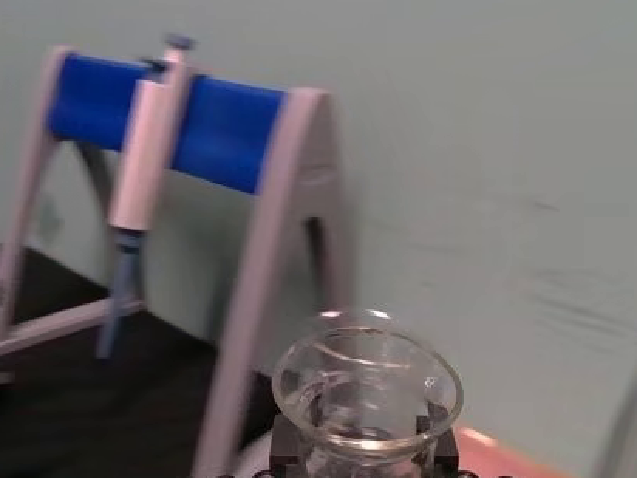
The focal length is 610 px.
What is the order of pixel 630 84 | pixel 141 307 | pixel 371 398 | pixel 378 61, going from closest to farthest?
pixel 371 398
pixel 630 84
pixel 378 61
pixel 141 307

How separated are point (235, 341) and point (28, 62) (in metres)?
0.549

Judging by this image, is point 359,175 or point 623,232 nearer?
point 623,232

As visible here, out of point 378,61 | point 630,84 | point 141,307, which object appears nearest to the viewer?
point 630,84

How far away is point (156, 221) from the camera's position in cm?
64.5

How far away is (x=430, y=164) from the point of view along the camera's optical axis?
1.405 ft

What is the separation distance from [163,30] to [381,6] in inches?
9.76

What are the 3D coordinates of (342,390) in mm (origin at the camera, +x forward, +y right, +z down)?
(164, 7, 41)

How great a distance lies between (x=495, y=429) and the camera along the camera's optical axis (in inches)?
17.03

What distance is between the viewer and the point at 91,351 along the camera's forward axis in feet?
1.901

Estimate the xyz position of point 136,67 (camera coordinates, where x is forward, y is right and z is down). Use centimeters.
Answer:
(47.1, -14.0, -13.2)

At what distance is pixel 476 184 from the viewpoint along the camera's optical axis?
408 mm

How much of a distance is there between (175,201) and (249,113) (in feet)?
0.801

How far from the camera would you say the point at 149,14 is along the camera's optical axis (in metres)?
0.592

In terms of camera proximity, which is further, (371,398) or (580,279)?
(580,279)

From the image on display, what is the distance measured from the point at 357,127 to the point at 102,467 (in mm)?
308

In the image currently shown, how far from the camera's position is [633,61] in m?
0.334

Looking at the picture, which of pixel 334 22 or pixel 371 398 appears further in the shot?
pixel 334 22

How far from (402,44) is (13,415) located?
16.03 inches

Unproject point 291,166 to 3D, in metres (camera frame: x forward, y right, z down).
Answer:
(0.368, -0.016, -0.044)

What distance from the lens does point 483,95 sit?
39.4cm

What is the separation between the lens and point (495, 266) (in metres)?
0.411

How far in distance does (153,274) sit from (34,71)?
11.94 inches
